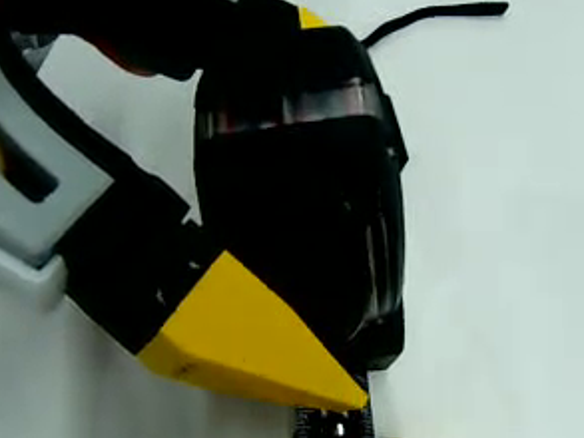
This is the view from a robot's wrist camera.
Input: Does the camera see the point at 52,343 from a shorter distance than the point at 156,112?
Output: yes
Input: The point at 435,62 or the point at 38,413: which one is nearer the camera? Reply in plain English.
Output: Of the point at 435,62 and the point at 38,413, the one in front from the camera's view is the point at 38,413.
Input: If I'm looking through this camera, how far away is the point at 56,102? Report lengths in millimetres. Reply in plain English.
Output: The point at 56,102 has a depth from the camera of 73 mm.
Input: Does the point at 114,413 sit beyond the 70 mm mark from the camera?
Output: yes
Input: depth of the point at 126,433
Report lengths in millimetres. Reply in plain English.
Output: In camera coordinates, the point at 126,433 has a depth of 131 mm.
